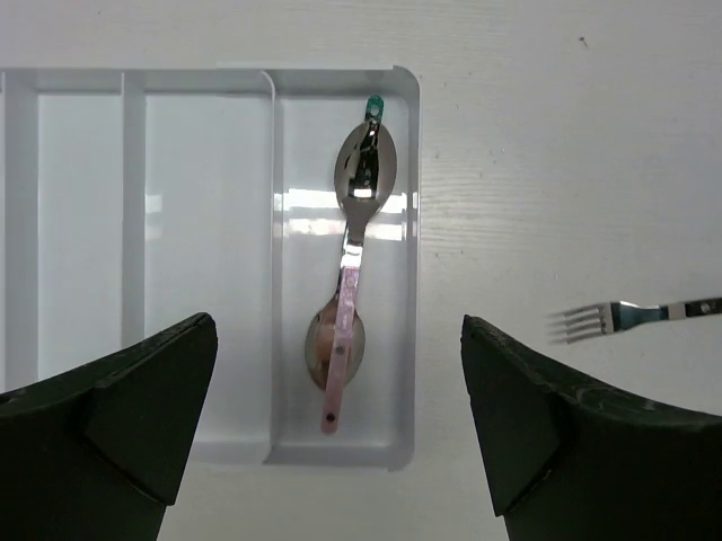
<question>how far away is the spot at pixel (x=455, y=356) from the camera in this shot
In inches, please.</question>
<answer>13 inches.</answer>
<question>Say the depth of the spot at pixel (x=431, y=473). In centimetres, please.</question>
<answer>33 centimetres.</answer>
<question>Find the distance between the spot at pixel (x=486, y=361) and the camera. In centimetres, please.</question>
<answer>12 centimetres.</answer>
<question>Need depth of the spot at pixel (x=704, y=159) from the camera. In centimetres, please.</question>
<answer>33 centimetres.</answer>
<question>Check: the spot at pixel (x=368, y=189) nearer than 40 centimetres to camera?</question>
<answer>Yep.</answer>
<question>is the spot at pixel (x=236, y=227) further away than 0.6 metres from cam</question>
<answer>Nope.</answer>
